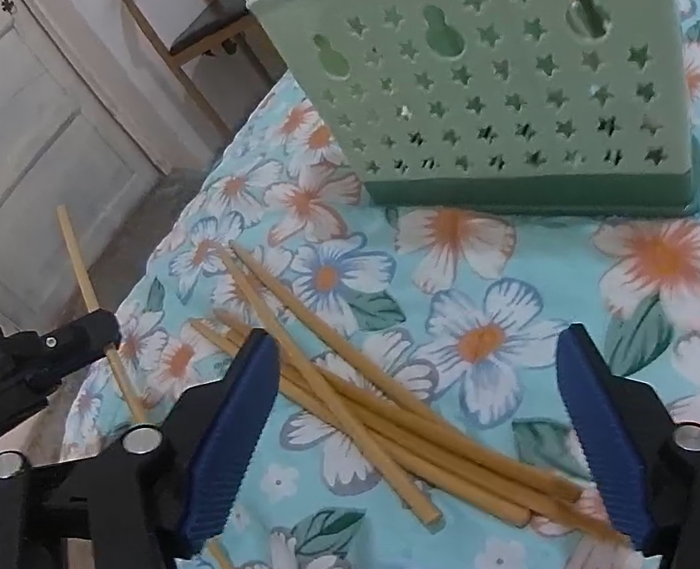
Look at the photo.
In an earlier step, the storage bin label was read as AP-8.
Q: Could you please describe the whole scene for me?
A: A pile of thin, light brown sticks lies on a light blue cloth with a floral pattern, in front of a green container with star-shaped holes. Black gripper fingers with blue ridged pads reach in from the bottom, and another black gripper part is at the left beside a single stick. A pale door and part of a chair with a dark seat can be seen in the background.
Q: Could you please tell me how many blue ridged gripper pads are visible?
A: There are two blue ridged gripper pads visible.
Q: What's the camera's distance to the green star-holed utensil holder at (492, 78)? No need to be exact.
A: 18 centimeters, roughly.
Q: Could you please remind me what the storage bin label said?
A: It said AP-8.
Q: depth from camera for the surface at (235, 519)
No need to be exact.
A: Looks like 22 centimeters.
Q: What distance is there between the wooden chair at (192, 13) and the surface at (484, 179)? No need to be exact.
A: 161 centimeters
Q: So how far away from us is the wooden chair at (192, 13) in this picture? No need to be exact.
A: 148 centimeters or so.
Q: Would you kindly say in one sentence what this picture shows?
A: The picture shows a robot gripper over a pile of thin brown sticks on a flowery cloth, with a green perforated container behind them.
